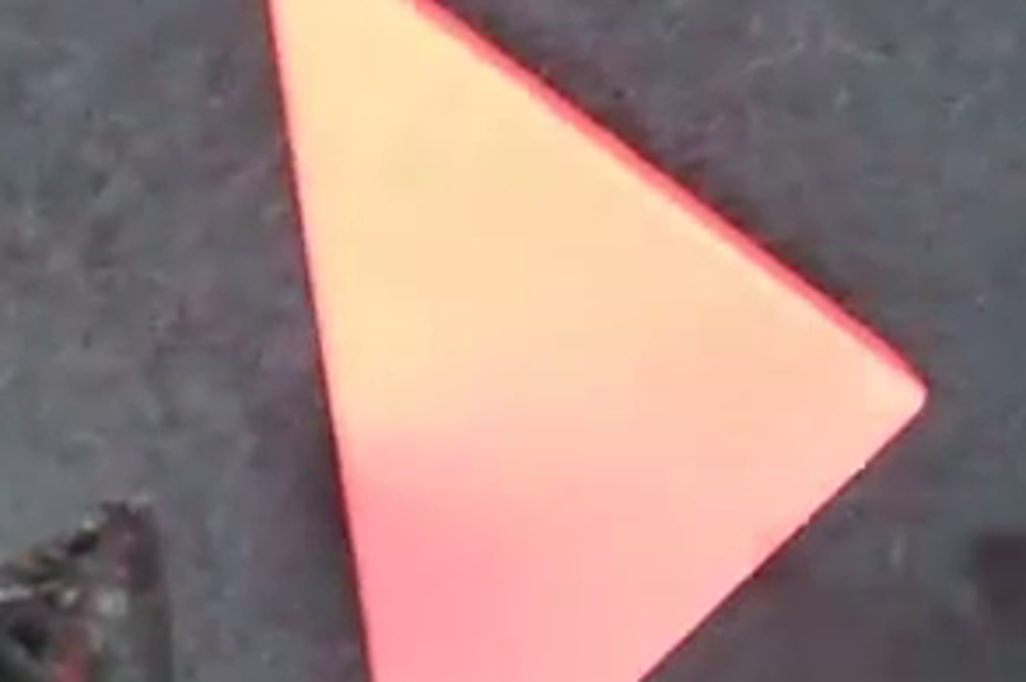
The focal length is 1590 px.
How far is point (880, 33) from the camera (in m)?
0.126
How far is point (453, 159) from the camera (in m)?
0.128
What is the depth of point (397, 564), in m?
0.145
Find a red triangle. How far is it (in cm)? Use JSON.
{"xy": [597, 407], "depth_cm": 13.8}
